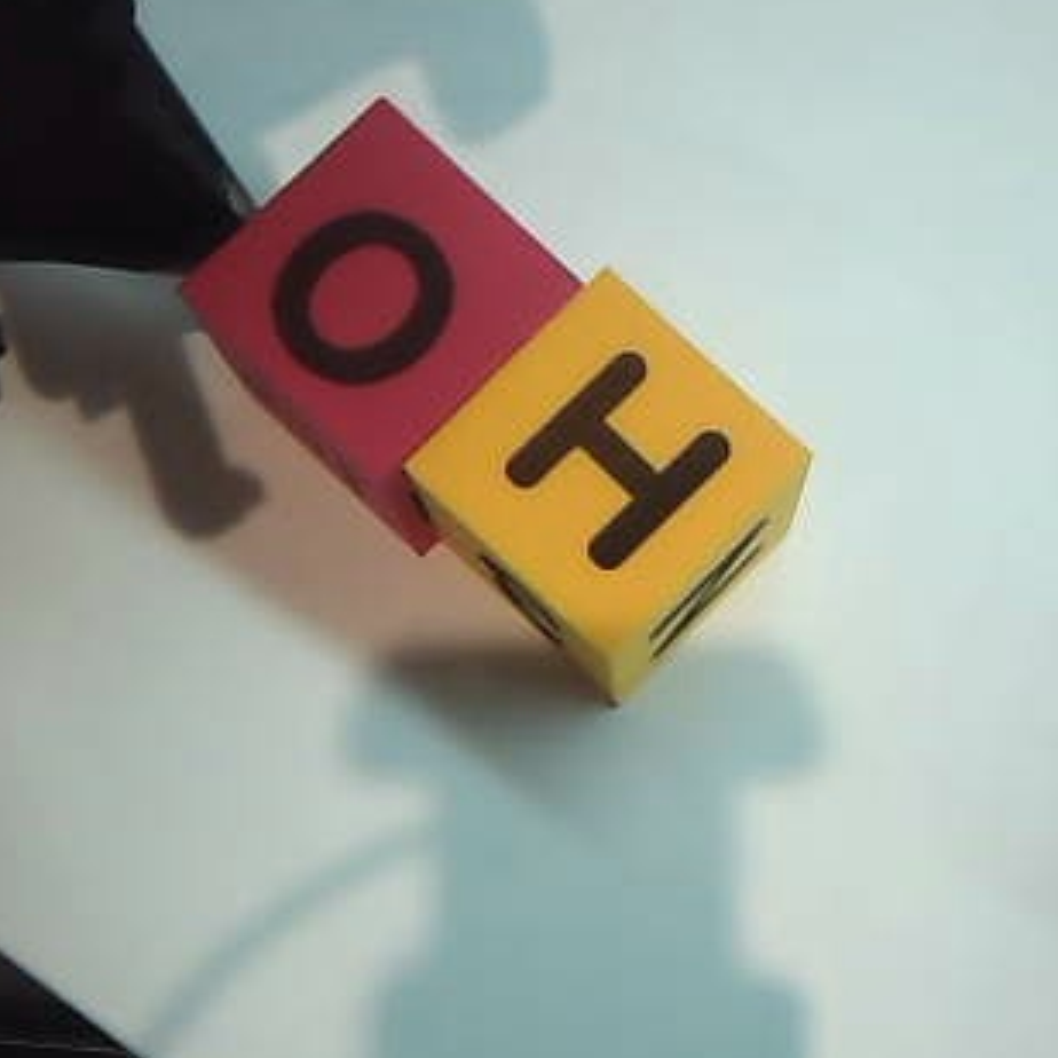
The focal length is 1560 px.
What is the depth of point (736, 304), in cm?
32.3
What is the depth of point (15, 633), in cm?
31.2
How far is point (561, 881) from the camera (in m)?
0.302
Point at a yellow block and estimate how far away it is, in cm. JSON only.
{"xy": [609, 479], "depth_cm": 25.7}
